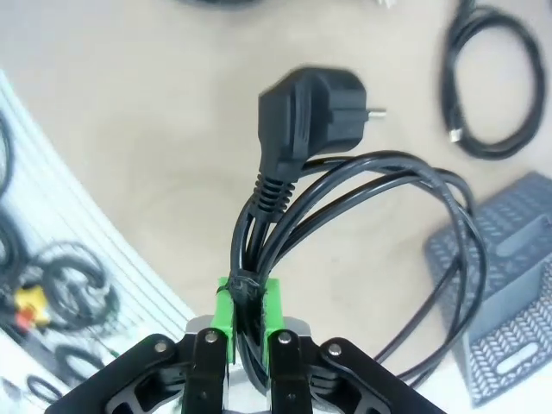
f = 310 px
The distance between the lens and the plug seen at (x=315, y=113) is 0.11 metres.
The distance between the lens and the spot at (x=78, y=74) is 0.24 metres.
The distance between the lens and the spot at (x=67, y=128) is 0.26 metres.
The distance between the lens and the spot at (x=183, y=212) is 0.31 metres.
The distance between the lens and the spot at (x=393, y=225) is 0.33 metres.
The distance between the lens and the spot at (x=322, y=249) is 0.34 metres.
